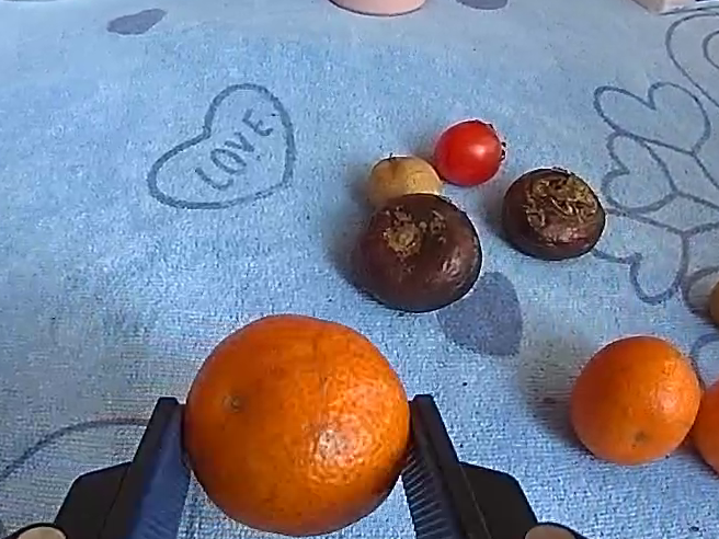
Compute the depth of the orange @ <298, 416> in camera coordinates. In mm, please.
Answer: Approximately 101 mm
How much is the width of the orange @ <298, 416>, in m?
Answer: Approximately 0.037 m
